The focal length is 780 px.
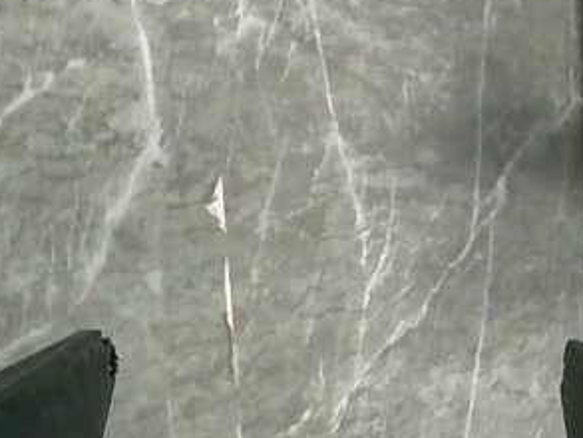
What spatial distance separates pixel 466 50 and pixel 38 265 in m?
0.320

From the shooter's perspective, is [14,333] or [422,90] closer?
[14,333]

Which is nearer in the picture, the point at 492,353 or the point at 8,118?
the point at 8,118

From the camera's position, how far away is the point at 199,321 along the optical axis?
1.151ft

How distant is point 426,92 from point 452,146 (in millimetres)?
38

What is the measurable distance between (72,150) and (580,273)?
0.407 meters

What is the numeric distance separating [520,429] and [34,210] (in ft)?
1.144

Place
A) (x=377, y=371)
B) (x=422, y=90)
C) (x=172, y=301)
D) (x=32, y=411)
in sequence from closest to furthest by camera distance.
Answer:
(x=32, y=411) → (x=172, y=301) → (x=377, y=371) → (x=422, y=90)

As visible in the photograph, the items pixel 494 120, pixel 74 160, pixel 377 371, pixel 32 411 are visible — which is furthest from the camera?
pixel 494 120

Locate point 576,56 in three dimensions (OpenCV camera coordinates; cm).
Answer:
(22.8, -13.0, 61.0)

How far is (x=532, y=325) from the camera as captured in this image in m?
0.527

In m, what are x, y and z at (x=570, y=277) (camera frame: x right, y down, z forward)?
(0.209, 0.044, 0.567)

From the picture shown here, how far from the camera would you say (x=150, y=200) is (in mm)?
342

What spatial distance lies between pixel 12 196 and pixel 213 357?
0.111 m

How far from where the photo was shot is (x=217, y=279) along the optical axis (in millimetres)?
360

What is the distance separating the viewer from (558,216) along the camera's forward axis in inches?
22.24

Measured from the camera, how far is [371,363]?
418 millimetres

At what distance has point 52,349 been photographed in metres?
0.137

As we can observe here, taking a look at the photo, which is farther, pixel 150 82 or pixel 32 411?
pixel 150 82

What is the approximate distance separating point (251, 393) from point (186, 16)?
6.91 inches

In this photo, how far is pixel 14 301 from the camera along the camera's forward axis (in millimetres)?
299

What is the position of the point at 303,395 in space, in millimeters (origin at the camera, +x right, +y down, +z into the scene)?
(6, 88, 385)

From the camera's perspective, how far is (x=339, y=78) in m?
0.428
